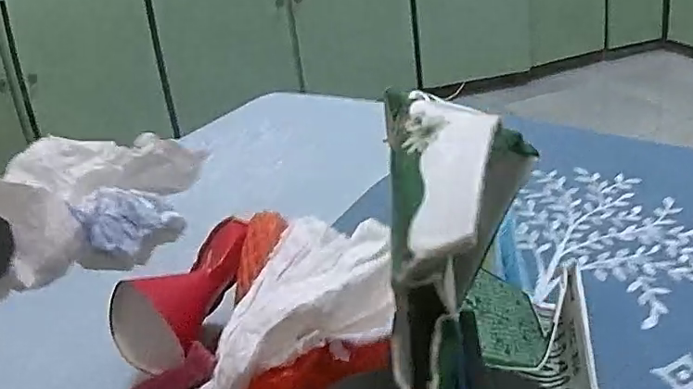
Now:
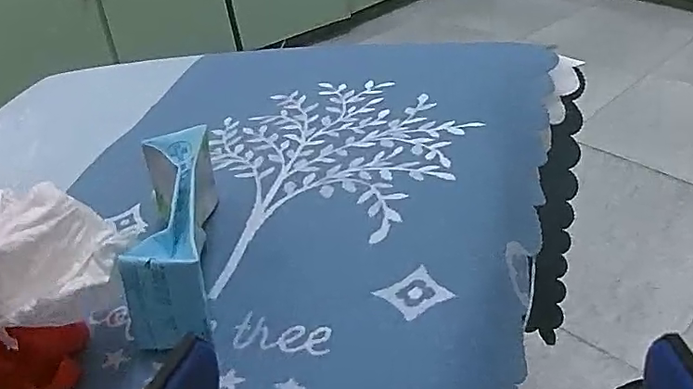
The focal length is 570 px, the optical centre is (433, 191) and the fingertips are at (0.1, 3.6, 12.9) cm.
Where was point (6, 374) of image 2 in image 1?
[323, 380]
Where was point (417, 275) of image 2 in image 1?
[684, 360]
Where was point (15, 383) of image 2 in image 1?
out of view
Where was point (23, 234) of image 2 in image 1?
[365, 267]
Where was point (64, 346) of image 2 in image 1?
[380, 362]
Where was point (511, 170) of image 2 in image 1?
out of view
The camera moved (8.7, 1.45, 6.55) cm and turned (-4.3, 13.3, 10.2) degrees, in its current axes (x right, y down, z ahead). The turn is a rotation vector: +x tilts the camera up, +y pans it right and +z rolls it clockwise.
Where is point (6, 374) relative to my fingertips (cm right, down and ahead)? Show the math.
Match in image 1: (323, 380)
Lens distortion: too large to triangulate
Depth by eye ≈ 17.3 cm
Right of the camera ≈ -17.3 cm
Down from the camera ≈ 7.4 cm
From the fingertips = (right, down, depth) − fingertips = (-17.3, 7.4, 17.3) − (0.1, 3.6, 12.9) = (-17.4, 3.8, 4.4) cm
Between the fingers? no
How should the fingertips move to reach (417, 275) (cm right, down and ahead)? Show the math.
Match in image 1: (684, 360)
Lens distortion: too large to triangulate
Depth by eye ≈ 24.1 cm
Right of the camera = (x − centre x) × depth ÷ focal length = (417 − 433) × 24.1 ÷ 570 = -0.7 cm
Down from the camera = (y − centre y) × depth ÷ focal length = (275 − 191) × 24.1 ÷ 570 = 3.6 cm
From the fingertips = (right, down, depth) − fingertips = (-0.7, 3.6, 24.1) − (0.1, 3.6, 12.9) = (-0.8, 0.0, 11.2) cm
Between the fingers? no
